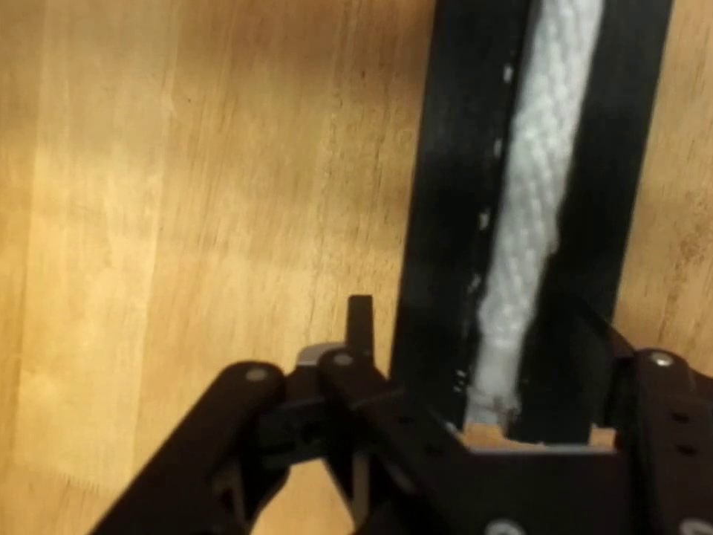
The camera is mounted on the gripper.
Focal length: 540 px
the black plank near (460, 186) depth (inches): 6.2
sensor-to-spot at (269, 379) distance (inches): 4.5
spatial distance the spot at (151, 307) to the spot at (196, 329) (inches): 1.1
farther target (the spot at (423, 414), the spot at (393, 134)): spot at (393, 134)
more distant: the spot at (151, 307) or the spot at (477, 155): spot at (151, 307)
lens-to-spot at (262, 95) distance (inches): 9.8
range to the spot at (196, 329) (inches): 10.7
